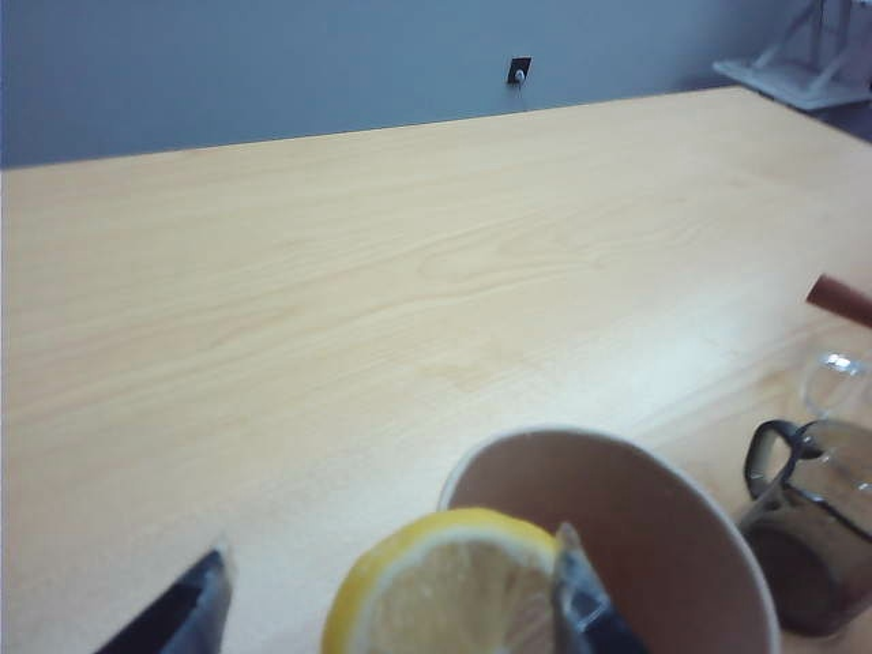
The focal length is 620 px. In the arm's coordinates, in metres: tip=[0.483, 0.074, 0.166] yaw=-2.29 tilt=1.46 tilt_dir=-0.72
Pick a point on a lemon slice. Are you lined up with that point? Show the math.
Lemon slice: at (458, 582)
Spot straight below the gripper: (382, 635)
Offset right in the picture ~ 0.013 m
Offset up in the picture ~ 0.008 m
Picture right, in the arm's axes = (cos(yaw), sin(yaw)) = (cos(-2.29), sin(-2.29)) = (-0.659, -0.752)
Picture up, in the arm's axes = (-sin(yaw), cos(yaw)) = (0.752, -0.659)
Move = offset right * picture right + offset up * picture up = 0.013 * (-0.659, -0.752) + 0.008 * (0.752, -0.659) = (-0.003, -0.015) m
Goal = tip + move = (0.483, 0.074) + (-0.003, -0.015) = (0.480, 0.059) m
Length of the move = sqrt((-0.003)**2 + (-0.015)**2) = 0.015 m
Lined up (within 0.02 m)? 0.015 < 0.02, so yes
